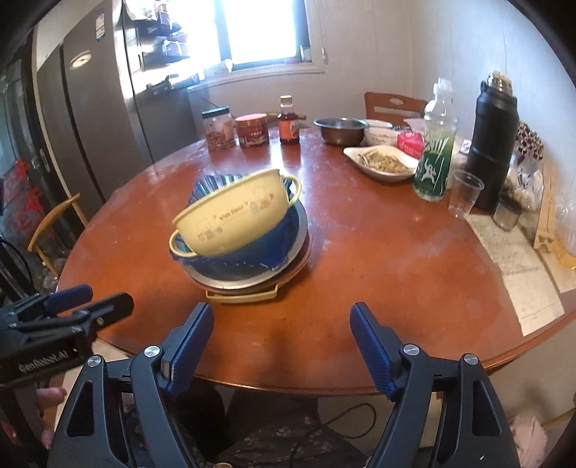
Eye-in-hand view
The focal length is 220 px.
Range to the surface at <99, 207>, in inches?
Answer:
~42.9 in
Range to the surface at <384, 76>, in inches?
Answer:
~40.4 in
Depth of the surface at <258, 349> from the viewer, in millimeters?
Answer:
~197 mm
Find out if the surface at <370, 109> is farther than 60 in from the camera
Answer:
No
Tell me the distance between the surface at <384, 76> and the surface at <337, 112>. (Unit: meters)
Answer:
~0.439 m
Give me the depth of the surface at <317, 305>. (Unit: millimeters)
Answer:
~227 mm
